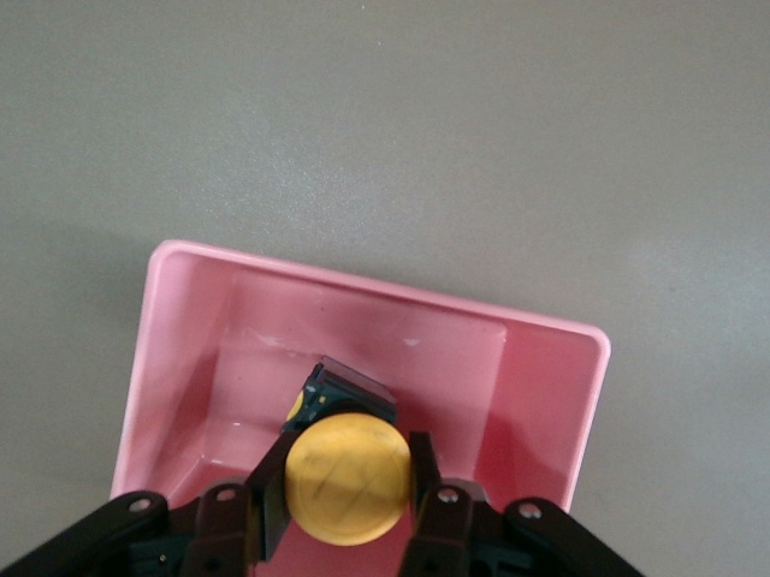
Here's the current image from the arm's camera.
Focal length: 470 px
Scanning the photo from its left edge to its right, does the centre come before or after the pink bin @ (501, 381)?
Answer: before
Is the pink bin @ (501, 381) less or more of a hazard to an arm working on the right side of the view than to one on the left?
Answer: more
